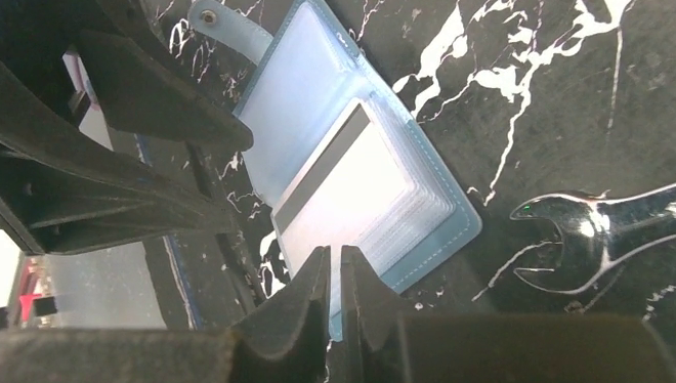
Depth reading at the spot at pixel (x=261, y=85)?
The spot at pixel (x=261, y=85) sits about 255 mm away.
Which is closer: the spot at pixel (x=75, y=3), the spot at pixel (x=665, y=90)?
That would be the spot at pixel (x=665, y=90).
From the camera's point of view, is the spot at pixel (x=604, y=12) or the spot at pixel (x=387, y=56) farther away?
The spot at pixel (x=387, y=56), it's more distant.
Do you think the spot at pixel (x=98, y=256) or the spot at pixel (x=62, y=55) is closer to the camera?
I'd say the spot at pixel (x=62, y=55).
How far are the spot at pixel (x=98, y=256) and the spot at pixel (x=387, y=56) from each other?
roughly 469 mm
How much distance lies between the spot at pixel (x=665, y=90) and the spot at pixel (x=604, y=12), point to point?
Straight line: 32 mm.
